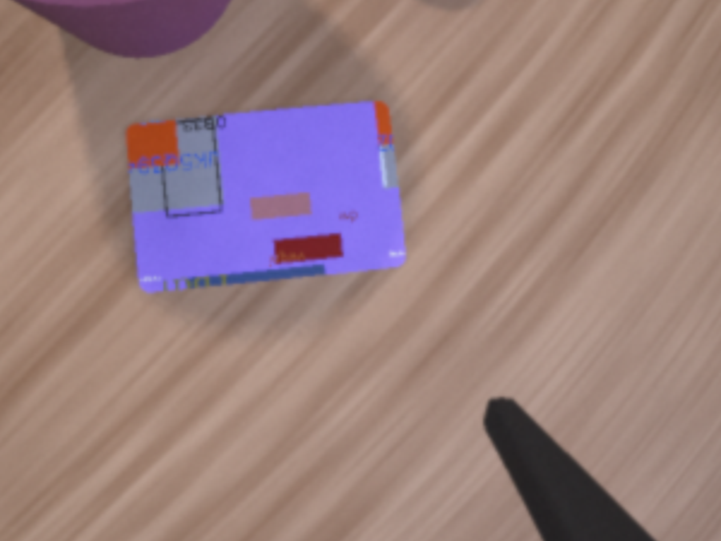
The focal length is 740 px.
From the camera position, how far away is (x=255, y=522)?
239 mm

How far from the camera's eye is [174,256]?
0.749ft

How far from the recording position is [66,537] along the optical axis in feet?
0.743

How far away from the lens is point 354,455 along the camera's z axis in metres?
0.244

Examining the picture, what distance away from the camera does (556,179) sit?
25.4 cm
